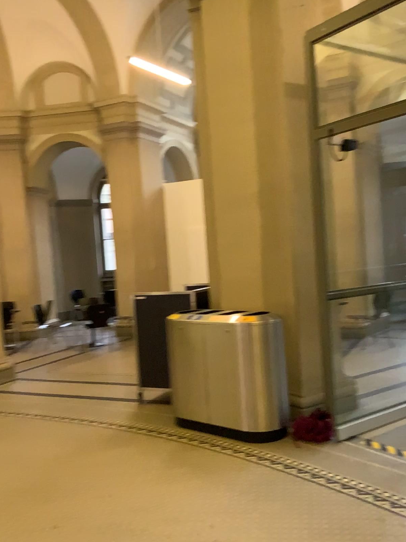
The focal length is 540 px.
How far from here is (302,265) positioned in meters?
4.75

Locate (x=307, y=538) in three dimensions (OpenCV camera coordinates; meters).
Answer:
(0.56, 1.42, 2.86)

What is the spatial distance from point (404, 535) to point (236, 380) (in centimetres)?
182

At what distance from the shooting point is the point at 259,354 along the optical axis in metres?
4.36

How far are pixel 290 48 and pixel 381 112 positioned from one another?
1358mm

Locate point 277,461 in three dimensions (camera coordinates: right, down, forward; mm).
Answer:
(537, 1379, 3913)

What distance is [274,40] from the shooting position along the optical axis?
16.0 ft

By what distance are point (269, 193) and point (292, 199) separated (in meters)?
0.23

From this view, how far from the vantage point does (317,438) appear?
415cm

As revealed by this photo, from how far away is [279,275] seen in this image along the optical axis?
4967 mm

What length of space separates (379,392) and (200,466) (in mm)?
1884

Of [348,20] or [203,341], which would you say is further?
[203,341]

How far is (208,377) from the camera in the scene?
15.1ft

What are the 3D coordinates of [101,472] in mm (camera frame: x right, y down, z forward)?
(-740, 1463, 3974)

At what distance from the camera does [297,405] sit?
4.78m

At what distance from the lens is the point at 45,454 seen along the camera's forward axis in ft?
14.5

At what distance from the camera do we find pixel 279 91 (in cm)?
483

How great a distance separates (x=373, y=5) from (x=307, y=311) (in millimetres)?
2414

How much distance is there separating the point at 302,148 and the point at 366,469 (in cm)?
265
